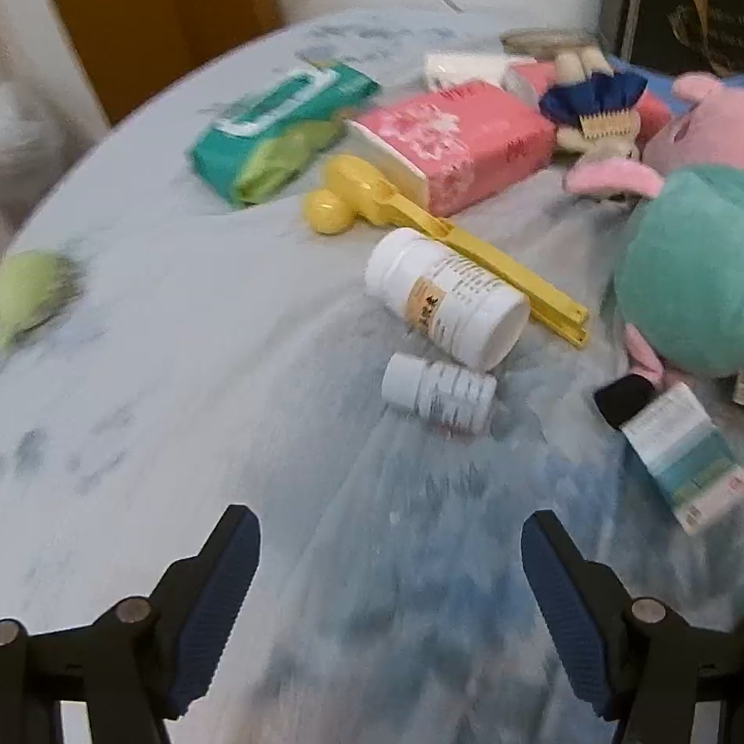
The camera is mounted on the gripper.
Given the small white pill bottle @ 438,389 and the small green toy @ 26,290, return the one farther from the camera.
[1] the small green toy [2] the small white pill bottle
1
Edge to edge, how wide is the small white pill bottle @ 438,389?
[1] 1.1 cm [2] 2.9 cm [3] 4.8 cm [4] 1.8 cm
2
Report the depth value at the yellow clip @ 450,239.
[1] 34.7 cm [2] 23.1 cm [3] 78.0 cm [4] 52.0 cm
2
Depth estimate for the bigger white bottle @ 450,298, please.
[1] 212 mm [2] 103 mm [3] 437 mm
1
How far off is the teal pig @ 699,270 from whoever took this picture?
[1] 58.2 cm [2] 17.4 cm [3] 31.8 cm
2
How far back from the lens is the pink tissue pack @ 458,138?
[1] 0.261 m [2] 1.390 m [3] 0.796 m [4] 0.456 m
1
